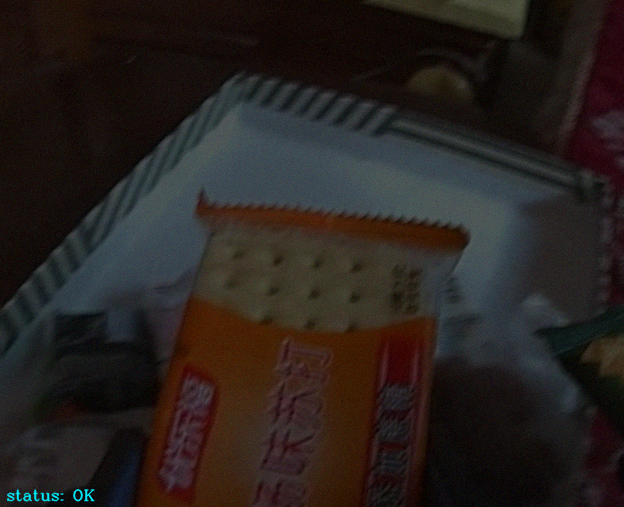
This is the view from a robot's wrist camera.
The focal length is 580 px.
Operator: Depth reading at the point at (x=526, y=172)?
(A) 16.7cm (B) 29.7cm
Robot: (B)
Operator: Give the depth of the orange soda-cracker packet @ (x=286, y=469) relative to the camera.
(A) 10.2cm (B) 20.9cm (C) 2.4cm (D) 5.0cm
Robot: (A)
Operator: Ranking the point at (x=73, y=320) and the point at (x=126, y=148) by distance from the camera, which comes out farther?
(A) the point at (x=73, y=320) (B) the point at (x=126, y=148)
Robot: (B)
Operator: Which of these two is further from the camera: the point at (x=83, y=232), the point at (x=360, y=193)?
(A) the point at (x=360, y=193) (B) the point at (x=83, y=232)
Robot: (A)
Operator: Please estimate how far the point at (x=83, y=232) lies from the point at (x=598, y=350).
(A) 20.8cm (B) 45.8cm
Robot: (A)
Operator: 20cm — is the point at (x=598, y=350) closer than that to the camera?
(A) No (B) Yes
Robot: (B)
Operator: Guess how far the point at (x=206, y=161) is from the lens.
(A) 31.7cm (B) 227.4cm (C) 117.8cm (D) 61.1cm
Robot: (A)
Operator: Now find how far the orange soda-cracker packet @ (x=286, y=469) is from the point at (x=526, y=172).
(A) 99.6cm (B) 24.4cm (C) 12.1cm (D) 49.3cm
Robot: (B)
